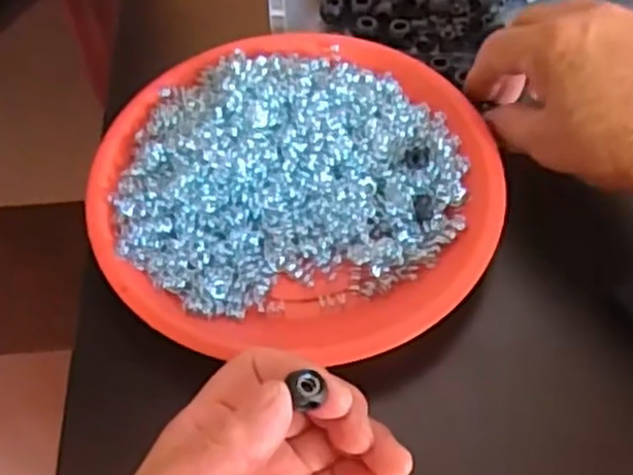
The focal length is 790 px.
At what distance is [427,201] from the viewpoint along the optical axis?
0.38 meters

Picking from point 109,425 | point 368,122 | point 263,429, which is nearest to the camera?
point 263,429

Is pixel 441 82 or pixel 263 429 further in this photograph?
pixel 441 82

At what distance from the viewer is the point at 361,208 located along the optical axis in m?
0.38

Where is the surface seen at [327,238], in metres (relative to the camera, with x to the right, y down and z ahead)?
(0.005, 0.001, 0.378)

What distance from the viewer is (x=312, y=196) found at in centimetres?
38.1

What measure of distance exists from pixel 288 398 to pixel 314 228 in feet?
0.41

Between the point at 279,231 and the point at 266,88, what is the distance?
0.249 ft

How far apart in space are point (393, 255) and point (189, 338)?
0.10 meters

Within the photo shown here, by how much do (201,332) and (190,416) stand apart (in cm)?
7.3

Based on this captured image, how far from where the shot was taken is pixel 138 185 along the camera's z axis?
375 millimetres

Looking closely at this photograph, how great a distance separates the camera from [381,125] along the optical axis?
0.40 m

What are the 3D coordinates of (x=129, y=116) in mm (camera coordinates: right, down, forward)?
(-96, -62, 406)

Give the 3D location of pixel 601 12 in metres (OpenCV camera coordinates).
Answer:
(0.128, -0.100, 0.357)

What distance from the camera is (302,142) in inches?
15.27

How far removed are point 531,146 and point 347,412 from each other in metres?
0.17

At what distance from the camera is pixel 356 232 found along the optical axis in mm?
379

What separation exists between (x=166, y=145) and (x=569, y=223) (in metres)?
0.21

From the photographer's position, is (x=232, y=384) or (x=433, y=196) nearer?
(x=232, y=384)

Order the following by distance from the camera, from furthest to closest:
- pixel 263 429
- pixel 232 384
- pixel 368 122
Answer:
pixel 368 122, pixel 232 384, pixel 263 429

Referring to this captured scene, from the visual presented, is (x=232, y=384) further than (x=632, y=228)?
No

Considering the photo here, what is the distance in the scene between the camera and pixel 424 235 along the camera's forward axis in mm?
374

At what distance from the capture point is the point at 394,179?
385mm
